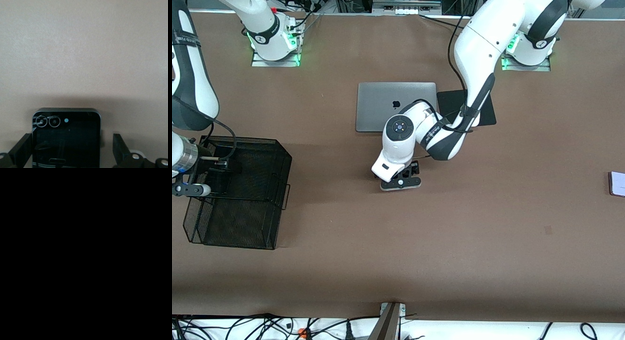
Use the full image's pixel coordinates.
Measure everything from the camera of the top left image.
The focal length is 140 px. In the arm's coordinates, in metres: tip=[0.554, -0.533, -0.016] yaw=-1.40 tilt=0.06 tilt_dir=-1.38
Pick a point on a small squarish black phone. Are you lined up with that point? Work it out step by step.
Small squarish black phone: at (67, 138)
Spot straight below the gripper: (73, 136)
Error right in the image: about -0.006 m
Error up in the image: about 0.011 m
Image right, in the arm's axes = (cos(yaw), sin(yaw)) = (cos(-1.40), sin(-1.40)) = (0.170, -0.985)
Image up, in the arm's axes = (-sin(yaw), cos(yaw)) = (0.985, 0.170)
Move = error right * image right + error up * image up = -0.006 * (0.170, -0.985) + 0.011 * (0.985, 0.170) = (0.010, 0.008) m
Target = tip + move = (0.554, -0.533) + (0.010, 0.008) = (0.564, -0.525) m
Length of the move = sqrt(0.010^2 + 0.008^2) = 0.013 m
Lined up (within 0.02 m)? 0.013 < 0.02, so yes
